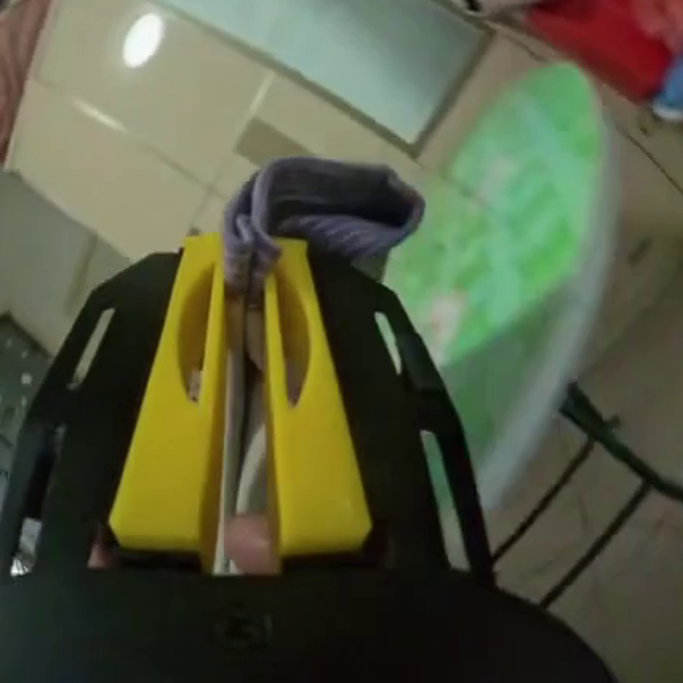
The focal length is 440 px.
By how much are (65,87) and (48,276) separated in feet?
4.92

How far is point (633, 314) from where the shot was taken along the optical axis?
1169 millimetres

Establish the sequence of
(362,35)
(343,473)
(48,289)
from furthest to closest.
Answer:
(48,289) → (362,35) → (343,473)

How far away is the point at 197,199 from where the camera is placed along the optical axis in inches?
52.00

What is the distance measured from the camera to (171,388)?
7.5 cm

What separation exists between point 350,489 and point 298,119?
4.122ft

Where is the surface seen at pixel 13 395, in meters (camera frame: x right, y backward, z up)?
(-1.906, -2.119, -0.364)

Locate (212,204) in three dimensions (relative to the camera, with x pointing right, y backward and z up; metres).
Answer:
(-0.410, -1.328, 0.442)

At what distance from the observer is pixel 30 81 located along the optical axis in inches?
46.02

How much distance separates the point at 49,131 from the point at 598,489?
6.886ft

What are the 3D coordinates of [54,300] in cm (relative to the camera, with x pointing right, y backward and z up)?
(-179.7, -237.4, 23.4)

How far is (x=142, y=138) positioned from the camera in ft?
4.05

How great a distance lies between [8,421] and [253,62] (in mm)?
2276

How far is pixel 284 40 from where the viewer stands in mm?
1028

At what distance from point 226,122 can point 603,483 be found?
144.4 cm

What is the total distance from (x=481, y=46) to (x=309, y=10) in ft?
1.52

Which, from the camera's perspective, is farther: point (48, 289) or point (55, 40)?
point (48, 289)

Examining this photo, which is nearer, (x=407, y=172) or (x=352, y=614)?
(x=352, y=614)

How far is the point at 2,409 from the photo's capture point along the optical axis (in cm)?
202.2

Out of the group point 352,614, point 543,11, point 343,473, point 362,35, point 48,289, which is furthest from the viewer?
point 48,289

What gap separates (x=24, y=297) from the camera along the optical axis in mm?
2427

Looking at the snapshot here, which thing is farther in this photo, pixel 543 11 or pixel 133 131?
pixel 133 131

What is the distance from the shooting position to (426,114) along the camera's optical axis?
3.525 feet
